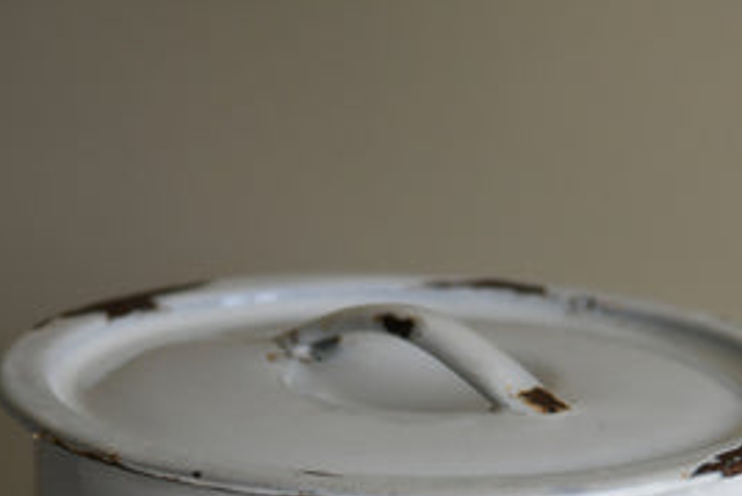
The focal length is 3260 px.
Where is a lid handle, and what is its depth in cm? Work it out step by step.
Pixel: (438, 347)
Edges: (281, 333), (568, 405)
Size in pixels = √((568 − 281)² + (405 − 333)²) = 296 px
Actual size ≈ 10.0 cm
Distance from the camera = focal length × actual size / size in pixels = 3260 × 10.0 / 296 = 110.1 cm
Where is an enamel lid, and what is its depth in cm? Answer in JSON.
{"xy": [413, 394], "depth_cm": 111.8}
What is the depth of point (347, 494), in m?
1.012
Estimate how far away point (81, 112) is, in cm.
139.5
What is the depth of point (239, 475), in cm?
102.3
